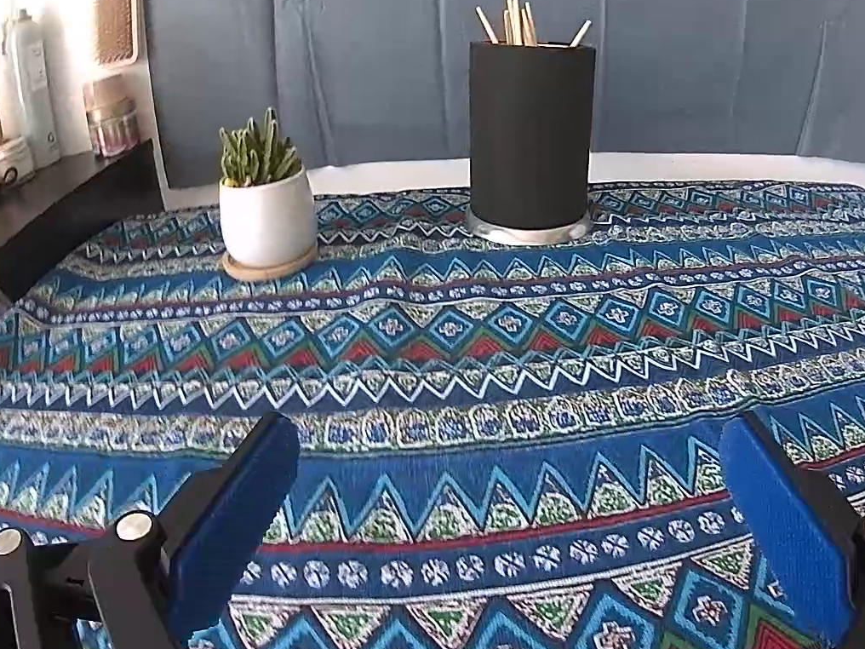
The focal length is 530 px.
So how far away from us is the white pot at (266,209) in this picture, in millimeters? 352 millimeters.
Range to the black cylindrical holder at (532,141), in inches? 16.0 inches.
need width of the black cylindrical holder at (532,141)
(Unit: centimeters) 9.9 centimeters.
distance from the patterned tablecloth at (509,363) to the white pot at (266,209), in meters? 0.209 meters.
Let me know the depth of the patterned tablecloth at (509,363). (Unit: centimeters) 29.3 centimeters.
